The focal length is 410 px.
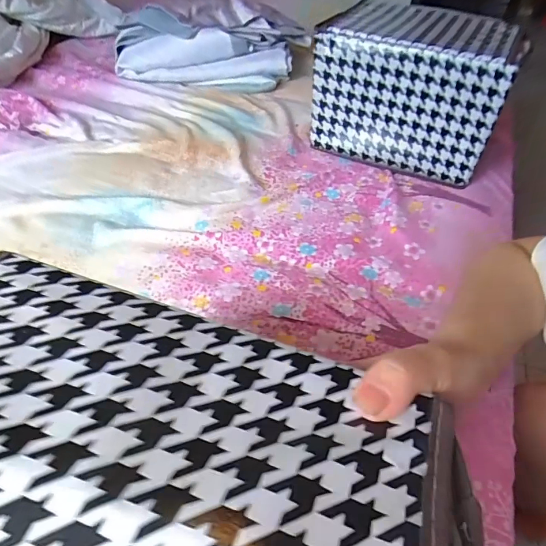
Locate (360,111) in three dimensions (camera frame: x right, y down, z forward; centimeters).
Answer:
(13.0, -24.0, 61.2)

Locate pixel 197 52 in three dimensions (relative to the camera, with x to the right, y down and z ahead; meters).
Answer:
(-0.151, -0.442, 0.845)

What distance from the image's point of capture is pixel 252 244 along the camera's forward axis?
0.496 meters

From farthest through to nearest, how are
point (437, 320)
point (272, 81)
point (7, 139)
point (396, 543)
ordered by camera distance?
point (272, 81), point (7, 139), point (437, 320), point (396, 543)

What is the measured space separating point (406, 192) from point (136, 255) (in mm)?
381

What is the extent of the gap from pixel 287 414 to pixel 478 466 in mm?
246

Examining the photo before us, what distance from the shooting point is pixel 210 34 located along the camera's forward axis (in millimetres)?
836

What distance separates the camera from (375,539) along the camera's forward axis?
127 millimetres

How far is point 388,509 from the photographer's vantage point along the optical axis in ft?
0.446

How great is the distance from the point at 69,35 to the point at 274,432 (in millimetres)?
1168

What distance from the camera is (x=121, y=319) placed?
0.649ft

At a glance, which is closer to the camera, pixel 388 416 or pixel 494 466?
pixel 388 416

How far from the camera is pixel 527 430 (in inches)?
19.86

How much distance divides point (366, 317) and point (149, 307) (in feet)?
0.854

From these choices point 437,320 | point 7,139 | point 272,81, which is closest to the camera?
point 437,320

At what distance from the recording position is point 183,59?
2.760 feet

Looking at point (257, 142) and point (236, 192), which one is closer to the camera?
point (236, 192)

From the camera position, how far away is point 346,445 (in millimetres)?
154

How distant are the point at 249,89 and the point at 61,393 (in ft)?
2.607

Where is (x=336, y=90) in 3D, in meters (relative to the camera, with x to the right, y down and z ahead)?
(0.096, -0.271, 0.614)

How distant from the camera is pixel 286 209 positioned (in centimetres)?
54.7

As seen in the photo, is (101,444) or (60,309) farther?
(60,309)

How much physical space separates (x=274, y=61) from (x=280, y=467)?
863mm
